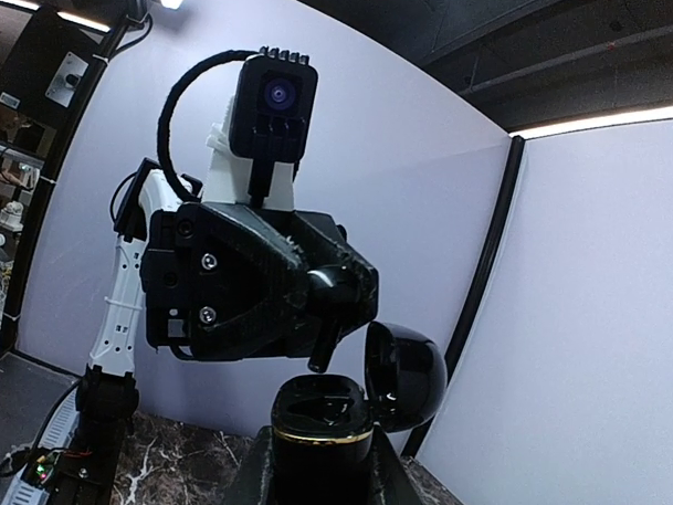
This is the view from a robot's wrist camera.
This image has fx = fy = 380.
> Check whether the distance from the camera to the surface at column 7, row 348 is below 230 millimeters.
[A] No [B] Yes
A
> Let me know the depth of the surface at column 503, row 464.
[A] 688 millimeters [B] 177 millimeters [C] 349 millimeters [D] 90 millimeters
A
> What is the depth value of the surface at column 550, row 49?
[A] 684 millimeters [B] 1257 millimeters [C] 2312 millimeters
C
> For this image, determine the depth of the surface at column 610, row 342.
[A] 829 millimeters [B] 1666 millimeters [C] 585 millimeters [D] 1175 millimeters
C
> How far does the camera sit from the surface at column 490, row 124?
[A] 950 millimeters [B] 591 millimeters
A
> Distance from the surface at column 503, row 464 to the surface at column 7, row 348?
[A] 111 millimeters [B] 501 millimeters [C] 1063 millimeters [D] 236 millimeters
C
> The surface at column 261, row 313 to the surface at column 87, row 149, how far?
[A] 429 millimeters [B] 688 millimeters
B
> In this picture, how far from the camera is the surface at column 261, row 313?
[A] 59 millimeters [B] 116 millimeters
B
